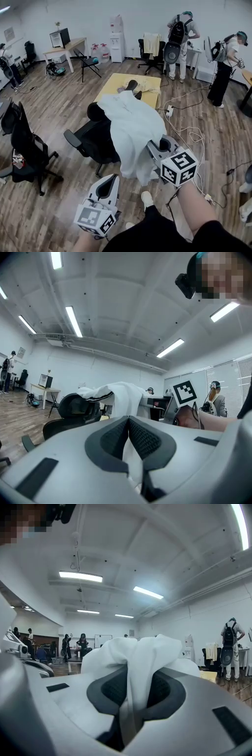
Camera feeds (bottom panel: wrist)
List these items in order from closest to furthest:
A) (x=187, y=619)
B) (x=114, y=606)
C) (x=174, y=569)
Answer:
(x=174, y=569)
(x=187, y=619)
(x=114, y=606)

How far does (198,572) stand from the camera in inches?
68.16

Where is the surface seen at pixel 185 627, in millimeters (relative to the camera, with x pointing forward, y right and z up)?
(2800, 2776, 124)

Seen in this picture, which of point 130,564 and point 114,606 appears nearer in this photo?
point 130,564

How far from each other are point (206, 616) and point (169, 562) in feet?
8.414

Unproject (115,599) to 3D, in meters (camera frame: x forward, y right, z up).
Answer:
(4.222, -0.622, 1.770)

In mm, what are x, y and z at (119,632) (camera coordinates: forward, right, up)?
(6013, -539, -218)

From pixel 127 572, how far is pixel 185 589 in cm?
288.7

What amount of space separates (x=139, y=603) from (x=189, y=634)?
335.7 cm

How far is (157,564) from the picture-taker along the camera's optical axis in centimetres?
206.5

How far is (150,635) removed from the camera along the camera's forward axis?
521.0 cm

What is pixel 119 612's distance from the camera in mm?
5858

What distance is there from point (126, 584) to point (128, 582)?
6.44 inches

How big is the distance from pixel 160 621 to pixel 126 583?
3.018 metres

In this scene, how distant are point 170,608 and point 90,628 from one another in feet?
18.461

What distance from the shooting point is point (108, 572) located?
8.358 feet

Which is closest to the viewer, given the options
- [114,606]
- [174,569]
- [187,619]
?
[174,569]

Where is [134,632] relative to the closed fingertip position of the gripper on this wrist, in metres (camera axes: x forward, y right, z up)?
(6.242, 0.723, -0.140)

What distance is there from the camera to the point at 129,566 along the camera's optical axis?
2307 mm

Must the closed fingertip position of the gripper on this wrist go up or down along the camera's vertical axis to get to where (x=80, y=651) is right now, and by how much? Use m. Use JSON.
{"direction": "down", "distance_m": 0.674}

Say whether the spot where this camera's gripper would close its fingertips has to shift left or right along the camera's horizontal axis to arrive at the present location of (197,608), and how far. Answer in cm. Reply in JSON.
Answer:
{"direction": "right", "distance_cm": 302.9}

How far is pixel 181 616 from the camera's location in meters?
3.032

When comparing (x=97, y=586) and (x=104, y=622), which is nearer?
(x=97, y=586)

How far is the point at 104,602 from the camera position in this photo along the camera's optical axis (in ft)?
14.809

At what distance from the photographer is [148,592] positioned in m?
2.464

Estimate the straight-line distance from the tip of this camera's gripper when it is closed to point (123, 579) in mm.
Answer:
3600

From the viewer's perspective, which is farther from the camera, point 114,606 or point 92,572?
point 114,606
